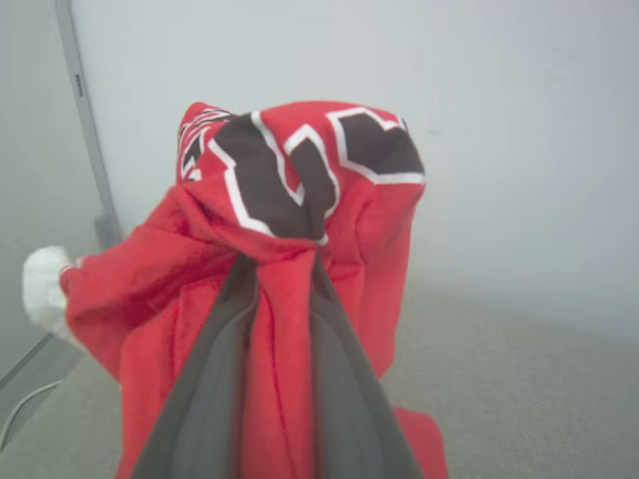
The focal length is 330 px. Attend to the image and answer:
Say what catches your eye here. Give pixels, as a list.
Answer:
- garment (157, 293)

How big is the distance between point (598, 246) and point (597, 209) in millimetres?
62

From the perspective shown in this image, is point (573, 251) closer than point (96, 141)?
Yes

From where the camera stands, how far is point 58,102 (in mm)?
486

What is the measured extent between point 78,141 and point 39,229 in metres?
0.172

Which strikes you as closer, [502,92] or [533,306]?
[502,92]

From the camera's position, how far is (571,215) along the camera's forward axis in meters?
0.490

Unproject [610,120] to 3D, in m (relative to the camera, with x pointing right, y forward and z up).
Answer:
(0.360, 0.416, 0.148)

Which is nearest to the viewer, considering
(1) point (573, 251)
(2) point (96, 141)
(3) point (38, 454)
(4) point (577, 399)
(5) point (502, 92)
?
(3) point (38, 454)

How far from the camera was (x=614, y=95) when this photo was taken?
0.402 meters

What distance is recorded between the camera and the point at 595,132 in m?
0.427

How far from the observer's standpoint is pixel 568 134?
438 mm

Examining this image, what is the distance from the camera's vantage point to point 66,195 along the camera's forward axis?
55.0cm

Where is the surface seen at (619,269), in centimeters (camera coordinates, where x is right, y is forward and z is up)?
(44.6, 51.0, -4.4)

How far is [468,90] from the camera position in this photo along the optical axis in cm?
44.2

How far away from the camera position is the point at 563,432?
288 mm

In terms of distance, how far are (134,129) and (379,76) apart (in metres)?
0.490

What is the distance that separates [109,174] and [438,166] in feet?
2.143
